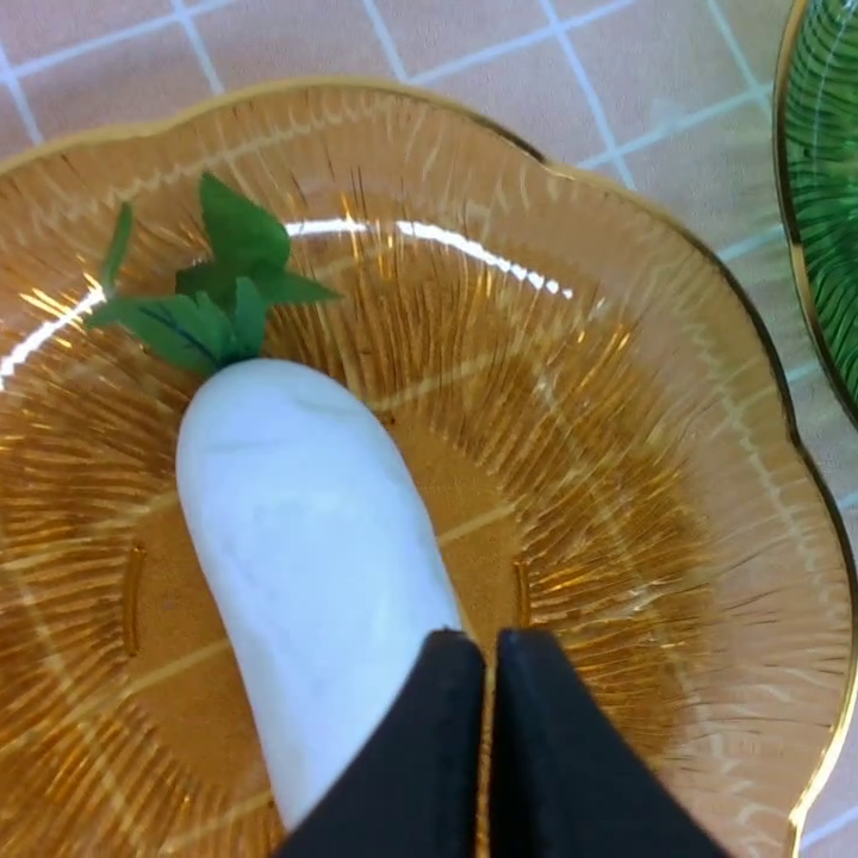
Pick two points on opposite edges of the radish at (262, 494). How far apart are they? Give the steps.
Physical size ≈ 4.9 cm
Endpoints: (187, 524), (394, 443)
Size in the image = √((394 − 187)² + (524 − 443)²) = 222 px
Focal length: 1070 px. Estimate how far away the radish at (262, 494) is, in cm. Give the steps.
Depth = focal length × physical size ÷ size in the image = 1070 × 4.9 ÷ 222 = 23.6 cm
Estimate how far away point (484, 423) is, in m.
0.292
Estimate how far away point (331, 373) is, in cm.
28.5
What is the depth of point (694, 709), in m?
0.283
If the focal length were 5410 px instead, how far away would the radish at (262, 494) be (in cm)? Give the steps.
Depth = focal length × physical size ÷ size in the image = 5410 × 4.9 ÷ 222 = 119.4 cm
